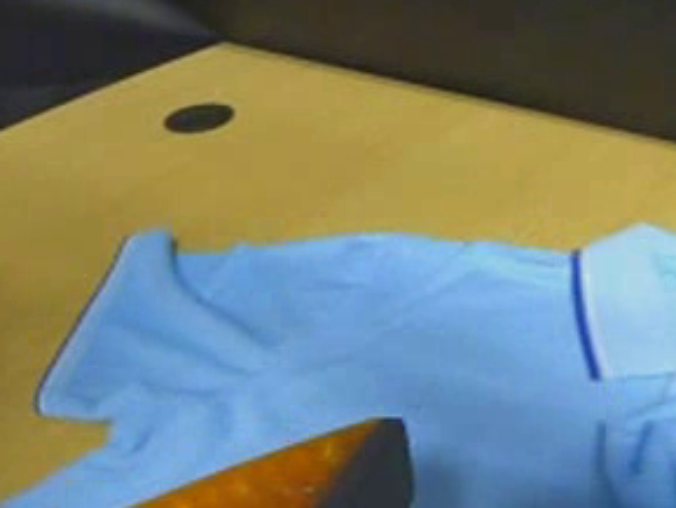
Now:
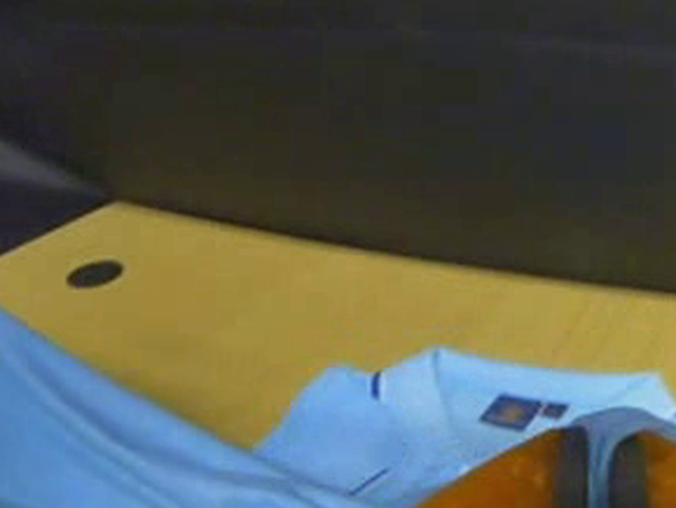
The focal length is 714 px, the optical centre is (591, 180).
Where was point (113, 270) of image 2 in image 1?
[221, 114]
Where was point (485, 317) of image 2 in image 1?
out of view
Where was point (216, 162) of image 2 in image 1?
out of view
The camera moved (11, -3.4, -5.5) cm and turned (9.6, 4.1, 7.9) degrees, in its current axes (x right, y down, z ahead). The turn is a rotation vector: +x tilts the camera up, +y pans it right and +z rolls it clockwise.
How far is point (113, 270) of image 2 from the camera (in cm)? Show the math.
Same point in image 1: (221, 114)
Lens distortion: too large to triangulate
Estimated depth ≈ 54.7 cm
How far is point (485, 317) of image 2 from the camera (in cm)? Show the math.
Same point in image 1: out of view, so can't triangulate
Estimated depth ≈ 50.2 cm
